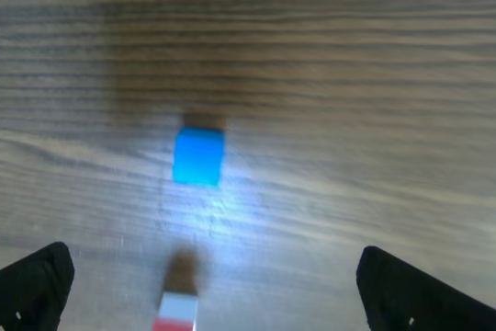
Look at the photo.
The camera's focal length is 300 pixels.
### Determine how far the end effector tips are from the small blue cube at (198, 157).
Options: 7.0 centimetres | 3.3 centimetres
7.0 centimetres

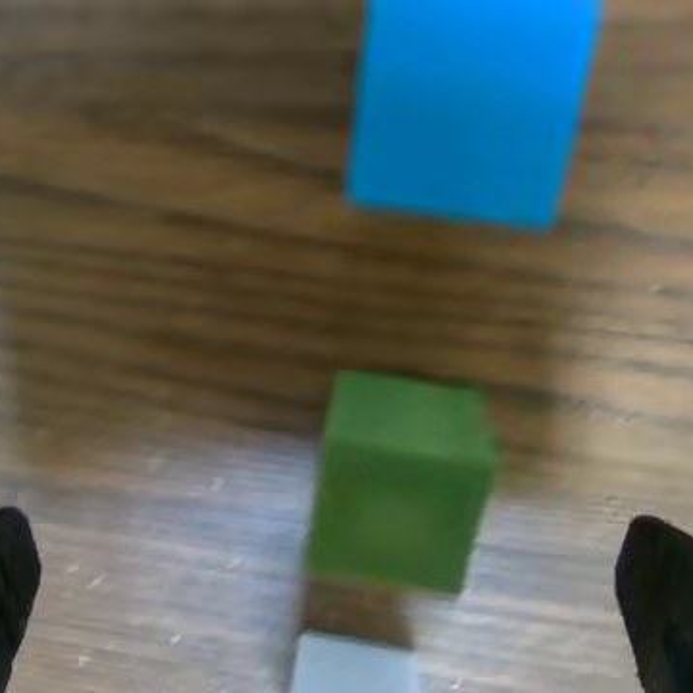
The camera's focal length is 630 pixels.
### Determine how far the end effector tips are from the blue cube at (474, 97).
Options: 6.8 centimetres | 11.0 centimetres
6.8 centimetres

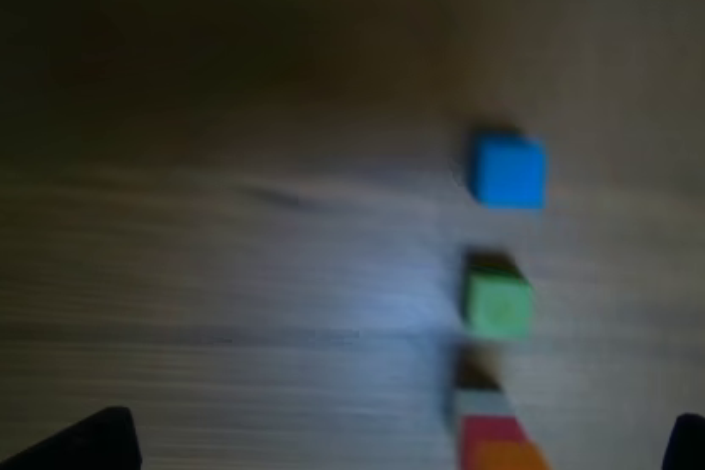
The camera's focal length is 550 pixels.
### Determine how far the end effector tips are from the pale block at (478, 396).
Options: 17.9 centimetres | 1.8 centimetres | 3.8 centimetres | 8.3 centimetres
17.9 centimetres

